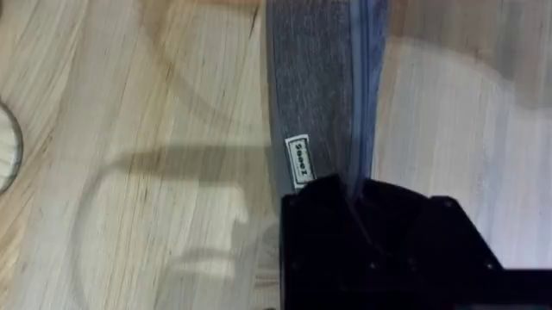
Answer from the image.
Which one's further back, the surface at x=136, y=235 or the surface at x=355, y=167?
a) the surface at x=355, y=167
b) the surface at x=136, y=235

b)

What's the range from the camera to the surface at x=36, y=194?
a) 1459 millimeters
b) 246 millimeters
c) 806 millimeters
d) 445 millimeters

b)

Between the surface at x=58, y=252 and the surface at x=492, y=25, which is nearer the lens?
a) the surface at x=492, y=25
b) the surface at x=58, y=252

b)

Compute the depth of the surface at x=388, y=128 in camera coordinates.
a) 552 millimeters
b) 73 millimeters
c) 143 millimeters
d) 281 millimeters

d)

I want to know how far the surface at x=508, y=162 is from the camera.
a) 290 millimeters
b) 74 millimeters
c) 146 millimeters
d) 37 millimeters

a)

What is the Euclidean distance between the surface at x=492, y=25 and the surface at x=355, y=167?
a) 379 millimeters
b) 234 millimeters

b)

